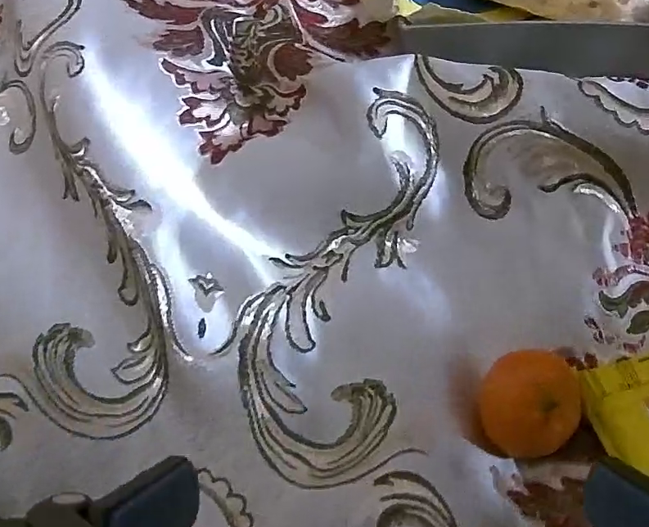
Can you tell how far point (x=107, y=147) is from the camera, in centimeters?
24 cm
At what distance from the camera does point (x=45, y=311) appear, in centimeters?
23 cm
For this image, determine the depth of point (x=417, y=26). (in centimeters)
28 cm
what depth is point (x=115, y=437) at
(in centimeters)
21 cm
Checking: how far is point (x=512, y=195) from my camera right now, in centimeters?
24 cm
